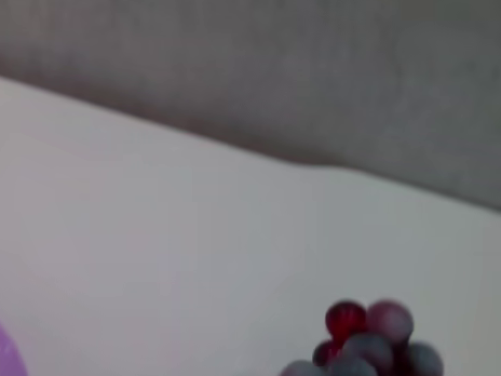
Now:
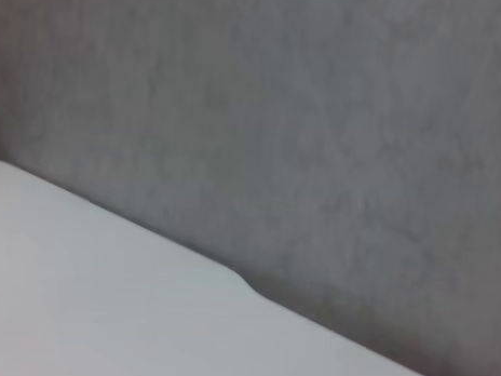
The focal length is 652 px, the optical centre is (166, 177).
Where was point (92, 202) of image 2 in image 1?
out of view
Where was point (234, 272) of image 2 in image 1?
out of view
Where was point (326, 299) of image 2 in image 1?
[32, 63]
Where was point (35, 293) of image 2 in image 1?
out of view
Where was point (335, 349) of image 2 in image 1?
[37, 104]
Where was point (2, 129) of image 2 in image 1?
out of view
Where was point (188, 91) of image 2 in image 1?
out of view
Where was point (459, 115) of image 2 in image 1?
out of view
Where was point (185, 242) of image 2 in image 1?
out of view
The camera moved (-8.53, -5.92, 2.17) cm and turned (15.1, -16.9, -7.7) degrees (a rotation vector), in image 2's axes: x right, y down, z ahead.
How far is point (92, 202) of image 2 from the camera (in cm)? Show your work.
Match in image 1: out of view, so can't triangulate
Depth ≈ 82.6 cm
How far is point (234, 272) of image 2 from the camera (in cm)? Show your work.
Match in image 1: out of view, so can't triangulate
Depth ≈ 67.4 cm
